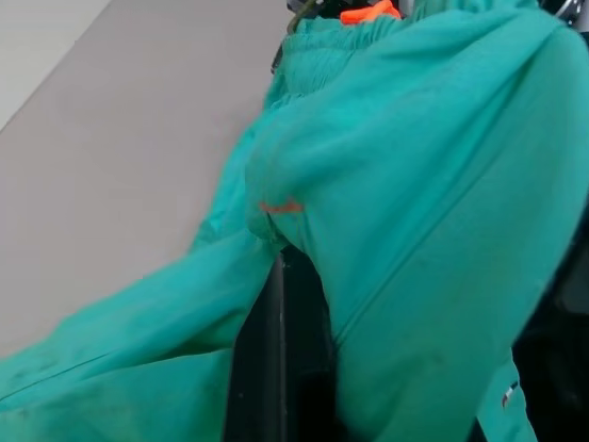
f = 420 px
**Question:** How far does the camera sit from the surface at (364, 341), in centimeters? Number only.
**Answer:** 6.5

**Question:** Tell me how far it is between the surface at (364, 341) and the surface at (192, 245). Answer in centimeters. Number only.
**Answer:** 24.3

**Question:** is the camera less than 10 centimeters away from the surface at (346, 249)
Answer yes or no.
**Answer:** Yes.

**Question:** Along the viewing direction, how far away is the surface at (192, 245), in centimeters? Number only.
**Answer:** 29.3

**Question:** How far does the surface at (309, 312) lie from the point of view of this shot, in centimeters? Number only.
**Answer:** 6.6

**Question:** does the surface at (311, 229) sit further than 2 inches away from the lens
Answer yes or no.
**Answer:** Yes.

